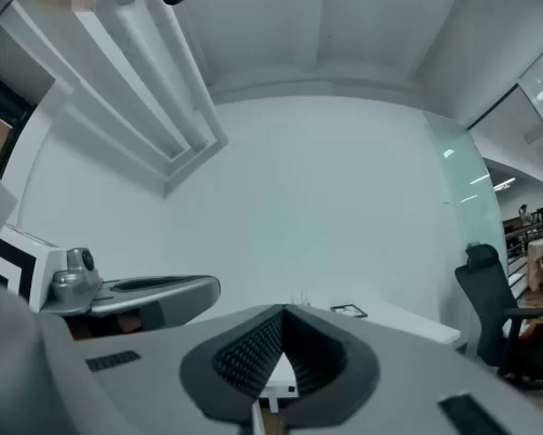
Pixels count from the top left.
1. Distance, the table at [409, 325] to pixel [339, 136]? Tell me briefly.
Around 124.5 cm, point to point.
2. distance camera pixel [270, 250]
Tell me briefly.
The camera is 96.6 cm from pixel [270, 250].
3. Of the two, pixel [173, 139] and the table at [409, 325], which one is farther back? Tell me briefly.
Looks like pixel [173, 139].
